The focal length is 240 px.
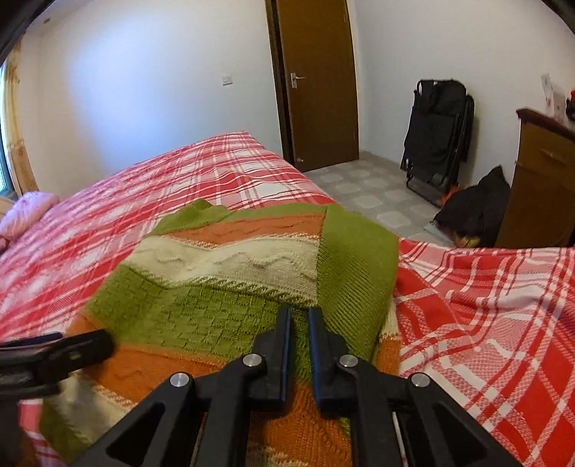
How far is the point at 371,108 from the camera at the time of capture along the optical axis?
7.000 feet

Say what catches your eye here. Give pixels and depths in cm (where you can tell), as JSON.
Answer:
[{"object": "dark bag", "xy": [475, 208], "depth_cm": 96.9}, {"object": "brown door", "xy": [314, 77], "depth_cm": 191.7}, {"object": "pink pillow", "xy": [27, 212]}, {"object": "black folded chair", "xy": [437, 138], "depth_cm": 128.3}, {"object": "wooden dresser", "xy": [550, 178]}, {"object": "sweater", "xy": [225, 280], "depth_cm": 13.7}]

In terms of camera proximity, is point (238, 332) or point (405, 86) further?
point (405, 86)

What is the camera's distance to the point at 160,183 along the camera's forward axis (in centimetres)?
55.5

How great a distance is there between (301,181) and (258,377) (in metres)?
0.349

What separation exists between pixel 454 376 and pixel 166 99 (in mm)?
2391

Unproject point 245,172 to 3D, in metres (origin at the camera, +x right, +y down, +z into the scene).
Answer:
(-0.085, -0.126, 0.467)

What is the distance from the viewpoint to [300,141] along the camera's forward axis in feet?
7.208

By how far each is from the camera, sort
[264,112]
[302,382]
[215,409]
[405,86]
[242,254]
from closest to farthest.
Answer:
[215,409] → [302,382] → [242,254] → [405,86] → [264,112]

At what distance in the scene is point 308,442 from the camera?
0.062 metres

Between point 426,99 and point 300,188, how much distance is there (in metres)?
1.660

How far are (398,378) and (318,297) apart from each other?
0.060 metres

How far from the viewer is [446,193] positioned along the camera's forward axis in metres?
1.337

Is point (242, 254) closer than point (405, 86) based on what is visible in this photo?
Yes

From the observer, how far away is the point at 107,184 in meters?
0.837

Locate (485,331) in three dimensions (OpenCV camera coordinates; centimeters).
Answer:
(14.5, 6.8, 11.5)

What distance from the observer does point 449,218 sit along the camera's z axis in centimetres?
109.9

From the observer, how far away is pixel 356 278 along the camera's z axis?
12.0 cm
